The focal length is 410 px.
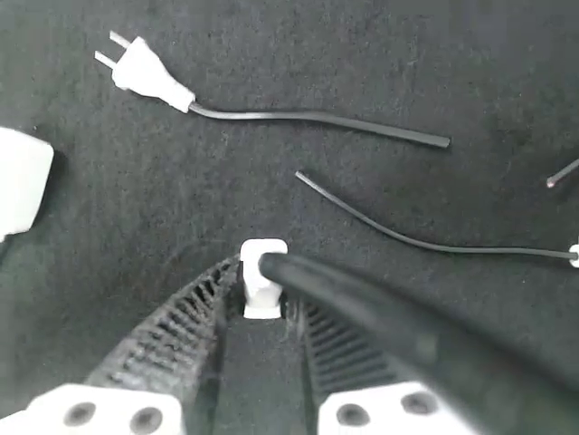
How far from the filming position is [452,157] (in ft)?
0.618

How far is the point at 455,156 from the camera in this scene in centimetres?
18.8

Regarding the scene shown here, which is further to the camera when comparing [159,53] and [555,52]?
[159,53]

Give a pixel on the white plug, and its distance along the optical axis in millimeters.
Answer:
[254, 273], 121 millimeters

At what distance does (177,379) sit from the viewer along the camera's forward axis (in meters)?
0.083

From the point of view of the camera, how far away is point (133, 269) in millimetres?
213

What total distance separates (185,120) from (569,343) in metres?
0.206

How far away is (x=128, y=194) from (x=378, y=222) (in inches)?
5.00

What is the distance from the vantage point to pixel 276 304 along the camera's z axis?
0.407ft

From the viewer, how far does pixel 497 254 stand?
0.186 m

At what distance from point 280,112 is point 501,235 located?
11.6 centimetres

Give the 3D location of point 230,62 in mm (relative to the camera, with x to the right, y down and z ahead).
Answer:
(-27, -73, 204)

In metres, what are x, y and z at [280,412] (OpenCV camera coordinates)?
(-0.002, 0.098, 0.201)

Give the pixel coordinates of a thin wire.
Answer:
(406, 237)

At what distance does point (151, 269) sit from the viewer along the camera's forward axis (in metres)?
0.211

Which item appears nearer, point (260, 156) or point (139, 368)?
point (139, 368)

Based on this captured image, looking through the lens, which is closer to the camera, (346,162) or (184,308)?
(184,308)

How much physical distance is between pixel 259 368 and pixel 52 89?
0.592 feet

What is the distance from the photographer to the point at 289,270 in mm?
115
